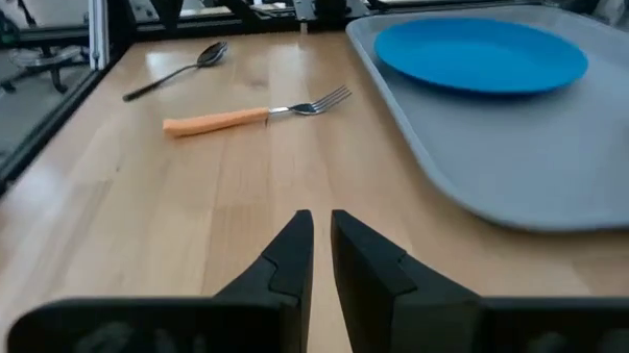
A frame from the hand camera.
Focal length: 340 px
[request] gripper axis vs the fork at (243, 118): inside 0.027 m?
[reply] no
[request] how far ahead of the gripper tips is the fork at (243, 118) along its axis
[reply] 10.1 in
